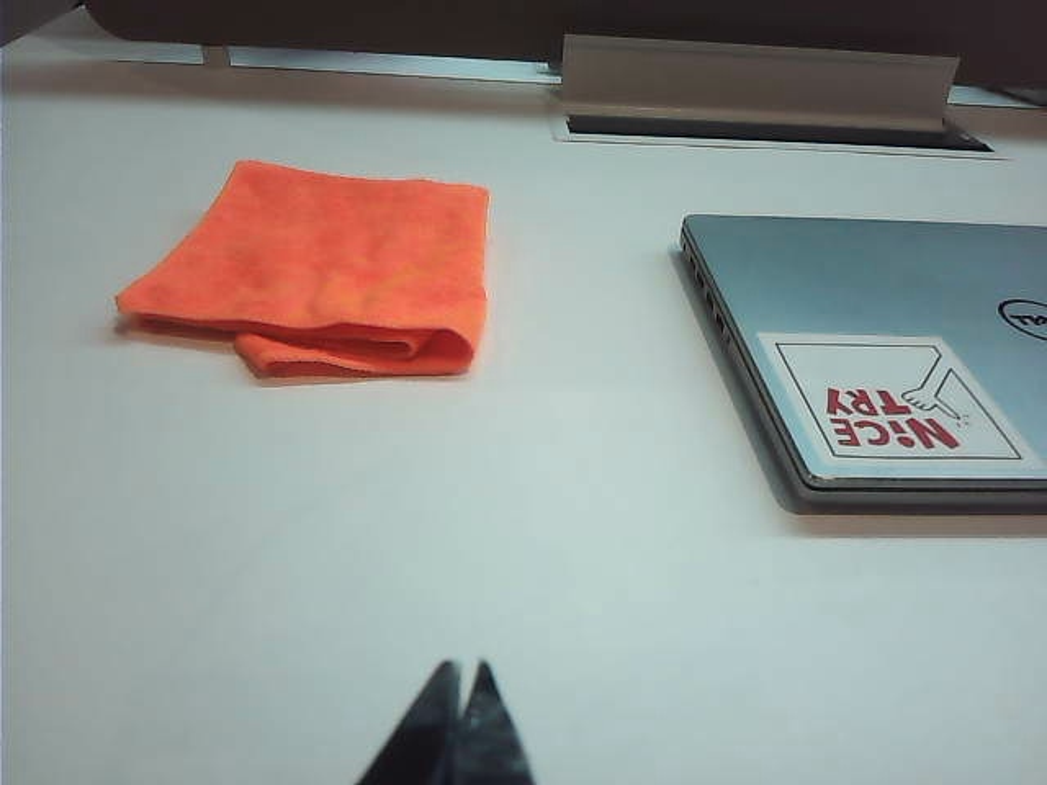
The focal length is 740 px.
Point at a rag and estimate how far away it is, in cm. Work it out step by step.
Location: (328, 288)
Opposite edges: (162, 259), (487, 294)
Size in the image = sqrt((487 - 162)^2 + (294 - 259)^2) = 327 px
Actual size ≈ 16.5 cm
Depth = focal length * actual size / size in the image = 740 * 16.5 / 327 = 37.3 cm
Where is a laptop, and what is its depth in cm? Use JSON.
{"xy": [884, 362], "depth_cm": 33.8}
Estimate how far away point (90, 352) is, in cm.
33.8
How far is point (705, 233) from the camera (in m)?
0.432
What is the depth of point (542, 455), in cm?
30.4
